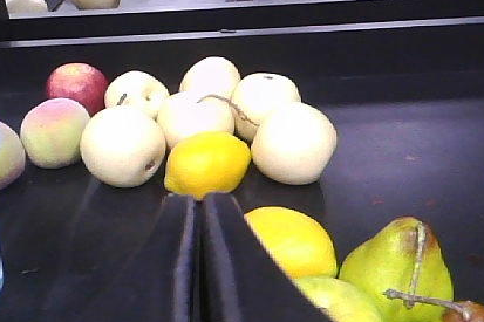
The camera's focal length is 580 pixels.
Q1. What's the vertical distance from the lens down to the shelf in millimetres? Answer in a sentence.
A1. The camera is 357 millimetres above the shelf.

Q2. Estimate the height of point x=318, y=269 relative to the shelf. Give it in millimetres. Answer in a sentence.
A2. Relative to the shelf, the height of point x=318, y=269 is 44 millimetres.

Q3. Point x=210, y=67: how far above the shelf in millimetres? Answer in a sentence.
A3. Point x=210, y=67 is 68 millimetres above the shelf.

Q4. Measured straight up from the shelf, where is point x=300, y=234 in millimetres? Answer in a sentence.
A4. Relative to the shelf, the height of point x=300, y=234 is 60 millimetres.

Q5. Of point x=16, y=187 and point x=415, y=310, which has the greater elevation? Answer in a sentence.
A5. The one that's higher is point x=415, y=310.

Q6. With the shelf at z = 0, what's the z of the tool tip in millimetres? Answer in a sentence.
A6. The tool tip's height over the shelf is 276 millimetres.

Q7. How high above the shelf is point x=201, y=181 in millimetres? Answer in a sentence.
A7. Measured up from the shelf, point x=201, y=181 is at 37 millimetres.

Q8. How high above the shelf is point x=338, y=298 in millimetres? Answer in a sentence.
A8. Measured up from the shelf, point x=338, y=298 is at 74 millimetres.

